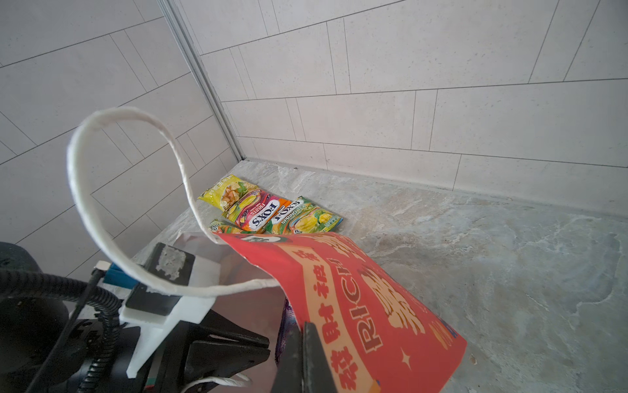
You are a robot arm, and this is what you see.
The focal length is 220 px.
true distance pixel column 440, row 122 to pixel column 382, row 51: 17.3 centimeters.
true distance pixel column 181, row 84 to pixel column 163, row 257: 74.7 centimeters.
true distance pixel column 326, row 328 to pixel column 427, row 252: 35.7 centimeters.
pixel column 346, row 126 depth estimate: 56.3 centimeters.
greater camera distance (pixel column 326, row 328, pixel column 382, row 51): Pixel column 382, row 51.
